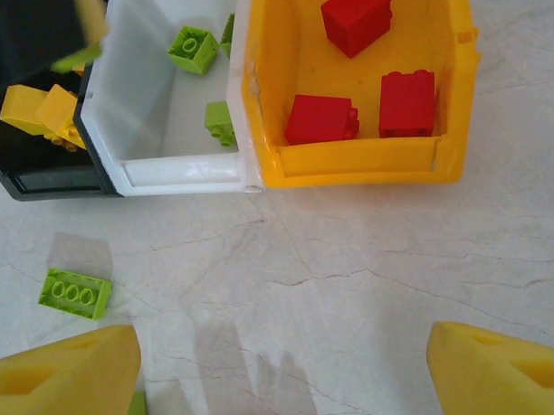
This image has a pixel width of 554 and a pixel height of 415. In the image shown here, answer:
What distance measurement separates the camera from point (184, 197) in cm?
29.6

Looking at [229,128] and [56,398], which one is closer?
[56,398]

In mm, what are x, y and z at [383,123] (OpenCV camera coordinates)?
(66, -52, 220)

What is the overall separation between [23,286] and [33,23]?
284 millimetres

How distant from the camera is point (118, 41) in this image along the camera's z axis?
264 mm

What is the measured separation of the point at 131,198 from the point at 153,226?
1.50 inches

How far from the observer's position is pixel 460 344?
3.05 inches

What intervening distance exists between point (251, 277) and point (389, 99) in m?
0.153

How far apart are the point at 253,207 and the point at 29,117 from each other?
8.18 inches

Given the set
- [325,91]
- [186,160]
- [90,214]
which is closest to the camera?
[186,160]

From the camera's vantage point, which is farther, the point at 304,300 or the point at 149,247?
the point at 149,247

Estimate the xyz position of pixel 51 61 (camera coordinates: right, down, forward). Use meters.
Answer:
(-0.085, -0.055, 0.132)

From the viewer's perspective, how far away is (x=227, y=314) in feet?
0.839

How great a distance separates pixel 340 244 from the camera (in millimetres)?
243

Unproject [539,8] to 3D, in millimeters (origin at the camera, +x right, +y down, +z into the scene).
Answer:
(181, -137, 244)

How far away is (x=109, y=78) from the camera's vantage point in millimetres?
254

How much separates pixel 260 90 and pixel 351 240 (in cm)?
11.4

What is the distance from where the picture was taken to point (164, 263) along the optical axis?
0.933 feet

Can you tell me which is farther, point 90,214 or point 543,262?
point 90,214

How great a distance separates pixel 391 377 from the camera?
0.695ft

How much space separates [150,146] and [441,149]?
222 millimetres

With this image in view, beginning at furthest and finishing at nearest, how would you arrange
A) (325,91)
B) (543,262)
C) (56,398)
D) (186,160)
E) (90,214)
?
1. (90,214)
2. (325,91)
3. (186,160)
4. (543,262)
5. (56,398)

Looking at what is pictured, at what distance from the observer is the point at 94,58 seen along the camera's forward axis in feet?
0.514
